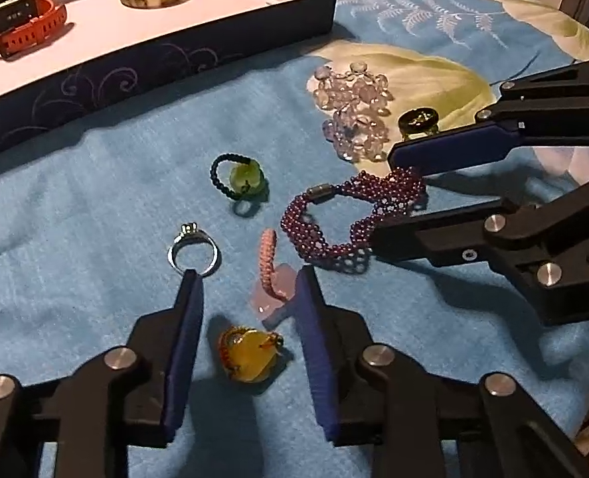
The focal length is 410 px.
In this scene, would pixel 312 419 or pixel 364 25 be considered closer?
pixel 312 419

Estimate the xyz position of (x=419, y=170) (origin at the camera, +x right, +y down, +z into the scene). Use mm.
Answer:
(58, -30, 180)

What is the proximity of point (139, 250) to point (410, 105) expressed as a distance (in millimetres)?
167

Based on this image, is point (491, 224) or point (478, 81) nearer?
point (491, 224)

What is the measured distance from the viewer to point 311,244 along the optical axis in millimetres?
159

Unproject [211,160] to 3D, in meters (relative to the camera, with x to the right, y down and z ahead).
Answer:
(-0.037, -0.035, 0.180)

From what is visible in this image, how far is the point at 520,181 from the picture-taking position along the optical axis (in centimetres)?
19.3

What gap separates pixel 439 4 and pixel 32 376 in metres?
0.404

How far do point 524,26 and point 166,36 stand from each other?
1.130ft

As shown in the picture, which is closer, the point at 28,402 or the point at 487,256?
the point at 28,402

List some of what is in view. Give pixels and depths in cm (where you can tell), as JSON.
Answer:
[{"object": "purple bead bracelet", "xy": [345, 221]}, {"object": "orange watch", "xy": [21, 24]}, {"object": "green-bead ring", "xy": [239, 178]}, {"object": "silver ring", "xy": [194, 254]}, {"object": "black ring", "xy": [420, 122]}, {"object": "dark blue tray", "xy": [113, 85], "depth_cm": 18.6}]

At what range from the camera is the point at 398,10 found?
0.980ft

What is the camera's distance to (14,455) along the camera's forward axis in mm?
53

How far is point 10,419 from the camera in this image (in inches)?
2.16

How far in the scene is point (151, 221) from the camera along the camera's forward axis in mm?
157

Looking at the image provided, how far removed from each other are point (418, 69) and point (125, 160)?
0.189 metres

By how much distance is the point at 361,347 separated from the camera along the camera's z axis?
0.090m

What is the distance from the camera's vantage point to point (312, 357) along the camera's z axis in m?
0.098
